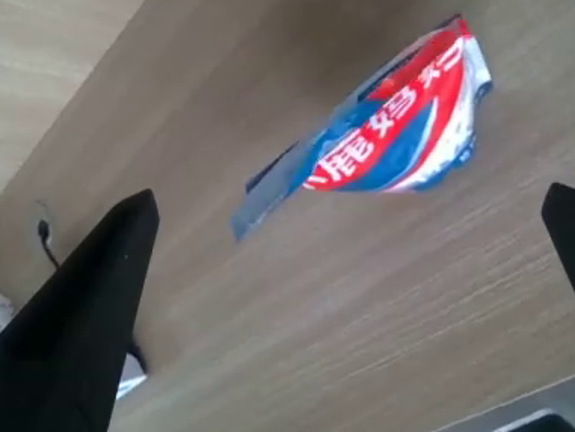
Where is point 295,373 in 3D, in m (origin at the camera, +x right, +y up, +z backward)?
(0.007, -0.131, -0.405)

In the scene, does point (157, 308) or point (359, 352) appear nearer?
point (359, 352)

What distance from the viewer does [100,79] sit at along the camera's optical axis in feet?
1.726

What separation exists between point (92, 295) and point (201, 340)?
389 millimetres

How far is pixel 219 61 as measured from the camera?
0.442 meters

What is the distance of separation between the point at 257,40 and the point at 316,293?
8.56 inches

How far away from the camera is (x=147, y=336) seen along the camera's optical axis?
50.3 cm

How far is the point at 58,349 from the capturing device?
3.06 inches

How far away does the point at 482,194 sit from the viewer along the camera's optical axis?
326 mm

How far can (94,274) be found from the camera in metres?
0.092

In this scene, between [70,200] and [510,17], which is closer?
[510,17]

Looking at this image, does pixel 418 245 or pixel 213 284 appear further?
pixel 213 284

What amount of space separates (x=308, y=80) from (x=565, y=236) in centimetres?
30.9

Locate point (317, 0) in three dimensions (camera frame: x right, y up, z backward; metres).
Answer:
(0.024, 0.168, -0.387)

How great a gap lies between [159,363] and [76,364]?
0.441 m

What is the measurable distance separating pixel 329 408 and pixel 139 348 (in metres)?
0.223

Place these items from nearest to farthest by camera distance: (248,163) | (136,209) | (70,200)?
1. (136,209)
2. (248,163)
3. (70,200)

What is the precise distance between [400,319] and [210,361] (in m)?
0.191

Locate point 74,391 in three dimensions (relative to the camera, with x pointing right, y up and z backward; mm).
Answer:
(-34, -28, -79)

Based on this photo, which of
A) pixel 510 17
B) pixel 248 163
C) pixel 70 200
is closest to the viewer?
pixel 510 17

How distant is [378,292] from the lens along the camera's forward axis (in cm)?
36.5

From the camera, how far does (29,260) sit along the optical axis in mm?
613

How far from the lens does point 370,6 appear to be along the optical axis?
0.363 m
